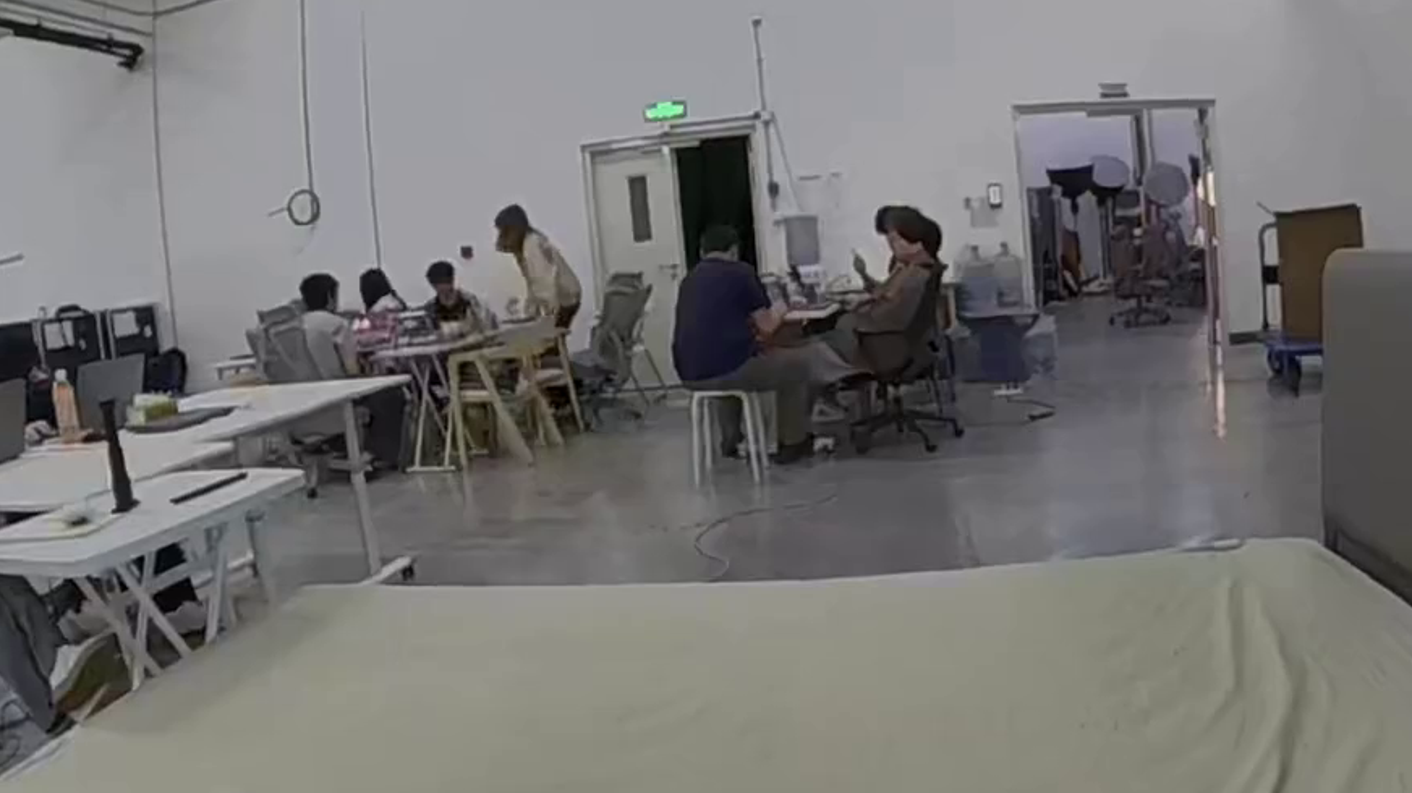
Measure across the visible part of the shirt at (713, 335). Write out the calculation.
True size: about 60.1 cm
Edges: (702, 383), (731, 257)
Size in pixels = sqrt((731 - 702)^2 + (383 - 257)^2) = 129 px
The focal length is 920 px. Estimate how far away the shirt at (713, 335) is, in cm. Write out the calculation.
Depth = focal length * true size / size in pixels = 920 * 60.1 / 129 = 428.6 cm
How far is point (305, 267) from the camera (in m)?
7.49
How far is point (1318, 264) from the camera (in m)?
5.07
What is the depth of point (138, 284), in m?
7.63
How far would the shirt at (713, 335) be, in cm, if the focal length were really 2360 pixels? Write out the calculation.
Depth = focal length * true size / size in pixels = 2360 * 60.1 / 129 = 1099.5 cm
